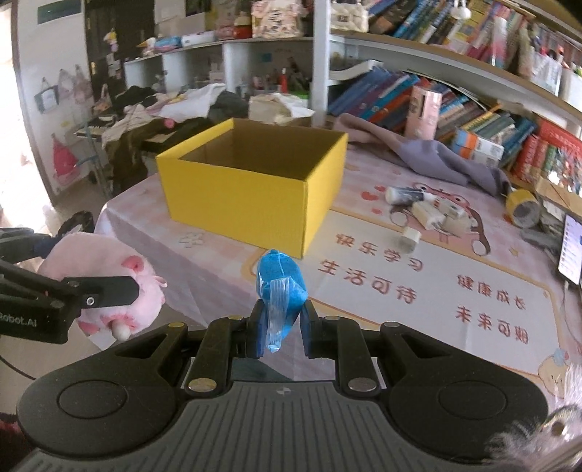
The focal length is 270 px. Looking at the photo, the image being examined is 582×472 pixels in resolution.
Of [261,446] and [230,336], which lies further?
[230,336]

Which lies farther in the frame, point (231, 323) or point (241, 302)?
point (241, 302)

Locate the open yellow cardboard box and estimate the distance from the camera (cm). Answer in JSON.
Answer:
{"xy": [251, 185], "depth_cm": 32.2}

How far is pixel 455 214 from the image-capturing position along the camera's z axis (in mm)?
397

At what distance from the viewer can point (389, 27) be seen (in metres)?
0.537

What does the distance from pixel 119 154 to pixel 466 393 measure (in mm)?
1026

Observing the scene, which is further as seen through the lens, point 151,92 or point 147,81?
point 147,81

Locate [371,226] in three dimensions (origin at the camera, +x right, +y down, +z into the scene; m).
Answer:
(0.145, -0.026, 0.428)

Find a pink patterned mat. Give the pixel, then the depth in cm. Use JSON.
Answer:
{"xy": [418, 276], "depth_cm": 34.4}

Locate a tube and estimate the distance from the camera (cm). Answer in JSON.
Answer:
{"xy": [402, 195], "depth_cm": 45.8}

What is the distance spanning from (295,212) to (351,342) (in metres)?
0.254

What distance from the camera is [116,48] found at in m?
1.337

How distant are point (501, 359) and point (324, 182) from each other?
1.128 feet

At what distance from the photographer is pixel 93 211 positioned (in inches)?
67.49

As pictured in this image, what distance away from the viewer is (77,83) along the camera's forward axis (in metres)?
1.599

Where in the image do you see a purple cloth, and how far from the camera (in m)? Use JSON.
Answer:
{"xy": [418, 153], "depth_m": 0.565}

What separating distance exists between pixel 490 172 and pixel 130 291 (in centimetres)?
76.0

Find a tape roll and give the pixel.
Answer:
[524, 209]

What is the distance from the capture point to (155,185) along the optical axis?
53.4 centimetres

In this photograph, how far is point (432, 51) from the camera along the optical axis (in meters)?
0.498

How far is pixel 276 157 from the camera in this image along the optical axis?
1.689 feet

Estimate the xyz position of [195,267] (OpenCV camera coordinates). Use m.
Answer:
(-0.121, 0.035, 0.365)
